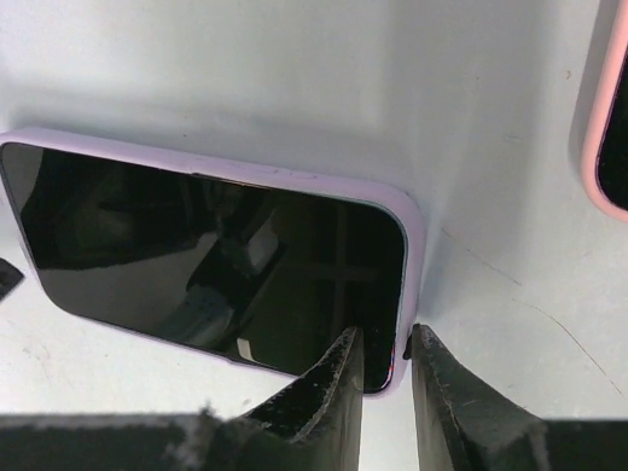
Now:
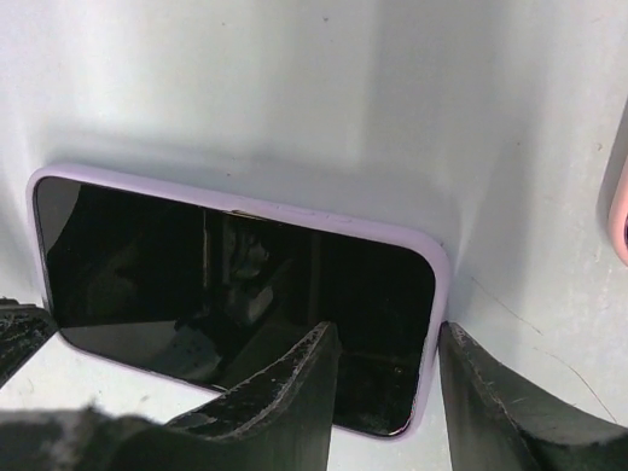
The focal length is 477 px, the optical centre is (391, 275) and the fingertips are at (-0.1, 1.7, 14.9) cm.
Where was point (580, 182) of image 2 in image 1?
[550, 117]
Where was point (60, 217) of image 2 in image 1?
[27, 184]
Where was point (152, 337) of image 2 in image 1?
[159, 294]
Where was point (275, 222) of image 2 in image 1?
[237, 183]
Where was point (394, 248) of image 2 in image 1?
[360, 205]
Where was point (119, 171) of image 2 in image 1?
[81, 134]
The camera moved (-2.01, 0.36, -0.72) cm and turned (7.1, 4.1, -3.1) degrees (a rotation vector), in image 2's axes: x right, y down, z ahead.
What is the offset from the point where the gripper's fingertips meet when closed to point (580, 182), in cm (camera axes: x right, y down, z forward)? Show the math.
Same point in image 1: (550, 117)
Lens distortion: small
Without the rotation = (550, 117) rotated by (-7.1, -4.1, 3.1) degrees = (515, 190)
Shift in x = 515 − 580 = -65 px
Pixels from centre = 515 − 391 = 124 px
Depth = (focal length × move right − pixels from centre × move ahead) / shift = (477 × (-2.01) − 124 × (-0.72)) / (-65) = (-958.77 − (-89.28)) / (-65) = -869.49 / (-65) = 13.4 cm
Right of the camera = (x − centre x) × depth / focal length = (580 − 391) × 13.4 / 477 = 5.3 cm
Down from the camera = (y − centre y) × depth / focal length = (182 − 275) × 13.4 / 477 = -2.6 cm
From the fingertips = (right, down, depth) − fingertips = (5.3, -2.6, 13.4) − (-0.1, 1.7, 14.9) = (5.4, -4.3, -1.5) cm
Between the fingers? no
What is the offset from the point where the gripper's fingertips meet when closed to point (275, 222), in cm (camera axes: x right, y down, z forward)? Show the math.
Same point in image 1: (237, 183)
Lens distortion: small
Without the rotation = (237, 183) rotated by (-7.1, -4.1, 3.1) degrees = (205, 232)
Shift in x = 205 − 275 = -70 px
Pixels from centre = 205 − 391 = -186 px
Depth = (focal length × move right − pixels from centre × move ahead) / shift = (477 × (-2.01) − (-186) × (-0.72)) / (-70) = (-958.77 − 133.92) / (-70) = -1092.69 / (-70) = 15.6 cm
Right of the camera = (x − centre x) × depth / focal length = (275 − 391) × 15.6 / 477 = -3.8 cm
Down from the camera = (y − centre y) × depth / focal length = (222 − 275) × 15.6 / 477 = -1.7 cm
From the fingertips = (right, down, depth) − fingertips = (-3.8, -1.7, 15.6) − (-0.1, 1.7, 14.9) = (-3.7, -3.4, 0.7) cm
Between the fingers? no
